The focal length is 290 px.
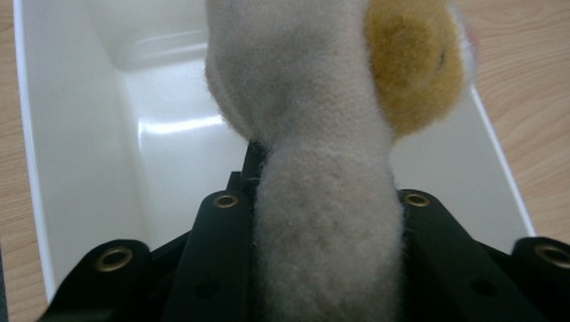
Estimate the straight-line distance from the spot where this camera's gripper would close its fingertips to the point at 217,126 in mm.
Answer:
133

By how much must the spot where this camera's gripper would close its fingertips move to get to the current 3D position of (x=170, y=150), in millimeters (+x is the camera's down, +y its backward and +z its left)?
(-15, -102, 95)

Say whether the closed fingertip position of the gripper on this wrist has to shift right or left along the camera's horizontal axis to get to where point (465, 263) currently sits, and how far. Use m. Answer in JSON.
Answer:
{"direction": "right", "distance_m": 0.026}

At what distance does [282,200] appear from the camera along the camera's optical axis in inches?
2.74

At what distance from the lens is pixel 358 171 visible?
69 mm

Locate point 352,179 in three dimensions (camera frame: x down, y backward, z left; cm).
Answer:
(0.4, -6.8, -1.6)

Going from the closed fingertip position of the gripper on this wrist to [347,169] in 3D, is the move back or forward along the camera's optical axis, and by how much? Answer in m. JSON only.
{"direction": "back", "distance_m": 0.045}

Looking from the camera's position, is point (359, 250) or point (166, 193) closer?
point (359, 250)

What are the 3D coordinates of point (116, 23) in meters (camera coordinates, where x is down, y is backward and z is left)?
(-0.104, -0.217, 0.127)

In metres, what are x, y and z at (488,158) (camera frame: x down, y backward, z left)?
(-0.002, -0.260, -0.183)

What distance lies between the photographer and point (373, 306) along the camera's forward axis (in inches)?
2.41

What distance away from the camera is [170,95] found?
225mm

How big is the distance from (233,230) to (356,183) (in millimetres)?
31

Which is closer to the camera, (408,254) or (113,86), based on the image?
(408,254)

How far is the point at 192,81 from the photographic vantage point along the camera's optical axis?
23.1 centimetres

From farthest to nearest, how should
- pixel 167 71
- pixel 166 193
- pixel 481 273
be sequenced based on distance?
pixel 167 71
pixel 166 193
pixel 481 273

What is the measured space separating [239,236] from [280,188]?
0.015 m

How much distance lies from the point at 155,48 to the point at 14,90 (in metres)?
0.099

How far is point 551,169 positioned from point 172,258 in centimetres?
33.8

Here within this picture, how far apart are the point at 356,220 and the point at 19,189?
8.90 inches

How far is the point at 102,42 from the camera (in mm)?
213

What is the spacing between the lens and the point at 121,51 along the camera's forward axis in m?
0.225

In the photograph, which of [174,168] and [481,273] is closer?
[481,273]

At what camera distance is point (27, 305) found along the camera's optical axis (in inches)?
6.91

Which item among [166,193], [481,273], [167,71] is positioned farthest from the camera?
[167,71]

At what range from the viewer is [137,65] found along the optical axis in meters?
0.227

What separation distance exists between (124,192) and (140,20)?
0.438 ft
